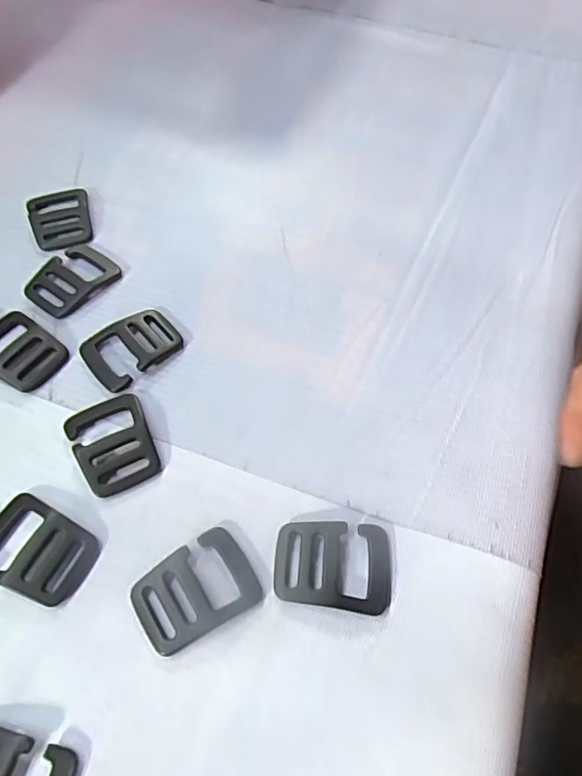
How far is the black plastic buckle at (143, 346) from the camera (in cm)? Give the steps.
Endpoints: (92, 374), (168, 320)
Actual size: about 4.4 cm
Size in pixels = sqrt((168 - 92)^2 + (374 - 320)^2) = 93 px
Focal length: about 540 px
Depth = focal length * actual size / size in pixels = 540 * 4.4 / 93 = 25.5 cm
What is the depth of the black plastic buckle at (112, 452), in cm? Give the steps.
Endpoints: (97, 403), (132, 488)
Actual size: about 3.9 cm
Size in pixels = sqrt((132 - 97)^2 + (488 - 403)^2) = 92 px
Depth = focal length * actual size / size in pixels = 540 * 3.9 / 92 = 22.9 cm
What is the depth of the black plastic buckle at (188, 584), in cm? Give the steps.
Endpoints: (140, 622), (247, 558)
Actual size: about 4.7 cm
Size in pixels = sqrt((247 - 140)^2 + (622 - 558)^2) = 125 px
Depth = focal length * actual size / size in pixels = 540 * 4.7 / 125 = 20.3 cm
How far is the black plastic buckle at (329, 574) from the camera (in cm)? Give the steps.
Endpoints: (274, 568), (391, 568)
Actual size: about 4.5 cm
Size in pixels = 391 - 274 = 117 px
Depth = focal length * actual size / size in pixels = 540 * 4.5 / 117 = 20.8 cm
